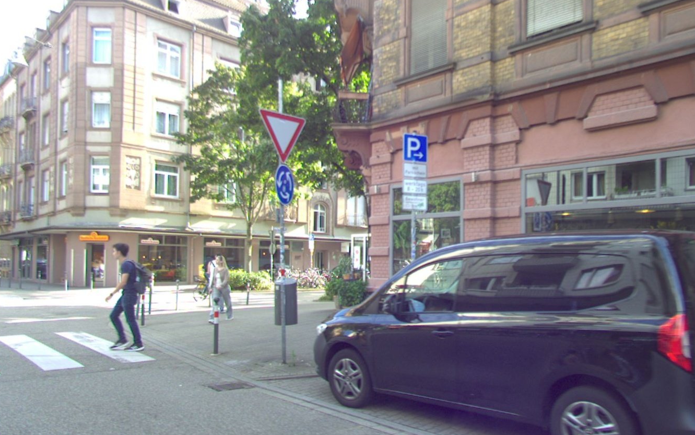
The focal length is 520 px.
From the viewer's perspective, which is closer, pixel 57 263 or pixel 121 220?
pixel 121 220

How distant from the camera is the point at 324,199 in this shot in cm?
3956

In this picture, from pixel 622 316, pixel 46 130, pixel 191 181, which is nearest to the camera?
pixel 622 316

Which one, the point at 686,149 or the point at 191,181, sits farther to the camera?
the point at 191,181

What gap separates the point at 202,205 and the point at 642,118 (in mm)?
28594

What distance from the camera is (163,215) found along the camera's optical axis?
104 ft

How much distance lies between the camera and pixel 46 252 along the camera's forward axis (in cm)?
3496

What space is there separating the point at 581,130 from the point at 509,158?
4.56ft

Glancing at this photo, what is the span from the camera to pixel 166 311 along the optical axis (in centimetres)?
1598

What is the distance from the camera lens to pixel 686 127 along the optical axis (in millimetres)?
7449

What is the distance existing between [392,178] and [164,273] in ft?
77.9

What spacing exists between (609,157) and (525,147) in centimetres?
161

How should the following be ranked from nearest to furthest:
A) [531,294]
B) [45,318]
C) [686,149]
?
[531,294], [686,149], [45,318]

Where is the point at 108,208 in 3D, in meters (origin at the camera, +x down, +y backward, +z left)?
(-0.40, -29.99, 12.96)

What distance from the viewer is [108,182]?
30.3 meters

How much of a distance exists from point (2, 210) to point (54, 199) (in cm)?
1655

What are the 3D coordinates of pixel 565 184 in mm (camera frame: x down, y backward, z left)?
(-851, -13469, -5834)

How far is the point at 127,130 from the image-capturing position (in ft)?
100

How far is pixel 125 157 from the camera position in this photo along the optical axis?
30404mm

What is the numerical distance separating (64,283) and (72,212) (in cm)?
397

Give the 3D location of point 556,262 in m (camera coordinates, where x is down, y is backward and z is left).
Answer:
(0.35, -4.03, -1.68)

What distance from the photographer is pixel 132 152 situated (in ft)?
101

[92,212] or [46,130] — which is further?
[46,130]
